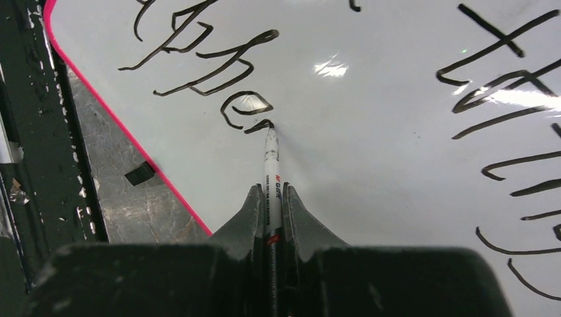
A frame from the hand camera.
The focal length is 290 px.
Q: Who's closer to the camera, the surface at column 178, row 124 or the surface at column 391, row 191?
A: The surface at column 391, row 191.
Q: Who's closer to the camera, the surface at column 161, row 118 or the surface at column 410, row 225?
A: The surface at column 410, row 225.
Q: Who's closer to the camera, the surface at column 20, row 185 or the surface at column 258, row 20?
A: The surface at column 258, row 20.
